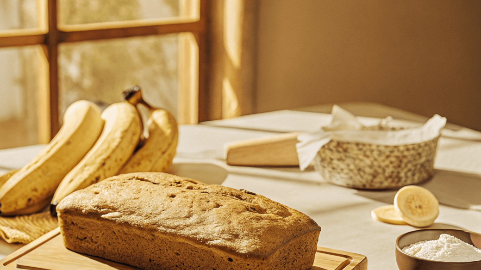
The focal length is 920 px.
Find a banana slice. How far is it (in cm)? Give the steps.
Location: (416, 205)
Edges: (396, 192), (436, 218)
Apparent span = sqrt((436 - 396)^2 + (218 - 192)^2) = 48 px
Physical span ≈ 4.5 cm
Depth = focal length * physical span / apparent span = 920 * 4.5 / 48 = 86.2 cm
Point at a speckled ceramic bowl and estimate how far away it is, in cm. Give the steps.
Location: (375, 163)
Edges: (313, 165), (433, 162)
Apparent span = sqrt((433 - 313)^2 + (165 - 162)^2) = 120 px
Physical span ≈ 12.6 cm
Depth = focal length * physical span / apparent span = 920 * 12.6 / 120 = 96.6 cm
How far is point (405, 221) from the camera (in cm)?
88.4
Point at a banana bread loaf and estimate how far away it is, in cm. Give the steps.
Location: (190, 230)
Edges: (56, 208), (314, 252)
Apparent span = sqrt((314 - 56)^2 + (252 - 208)^2) = 262 px
Physical span ≈ 21.4 cm
Depth = focal length * physical span / apparent span = 920 * 21.4 / 262 = 75.1 cm
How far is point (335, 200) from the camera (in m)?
0.959
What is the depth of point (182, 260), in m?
0.749
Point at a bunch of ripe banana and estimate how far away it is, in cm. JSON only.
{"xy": [89, 153], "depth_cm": 94.0}
